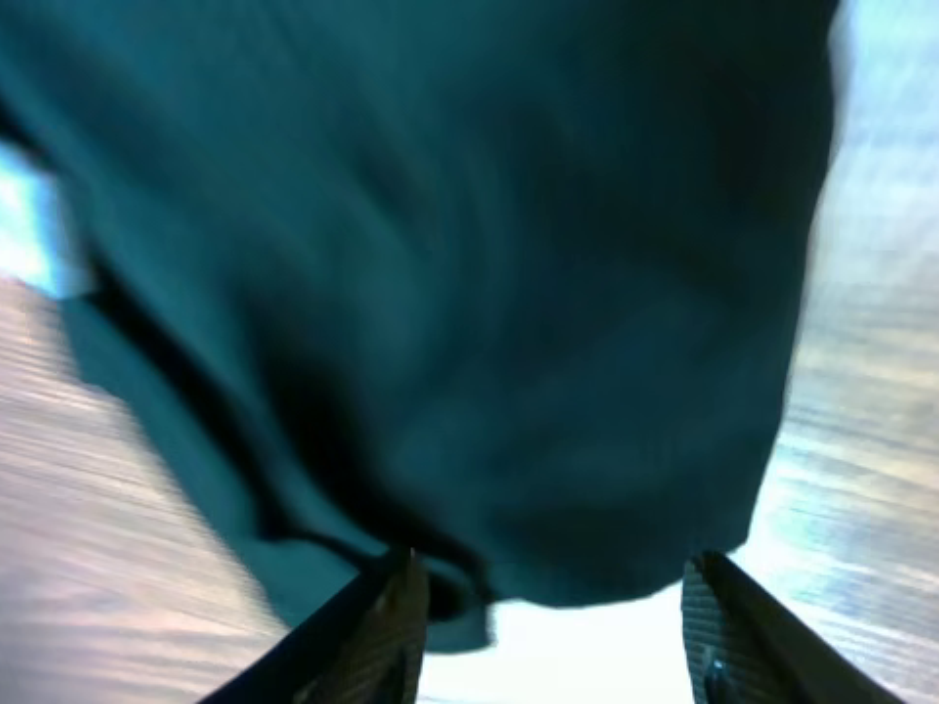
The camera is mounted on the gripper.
Is the white tag less than 4 inches from the gripper's fingertips? (yes/no)
No

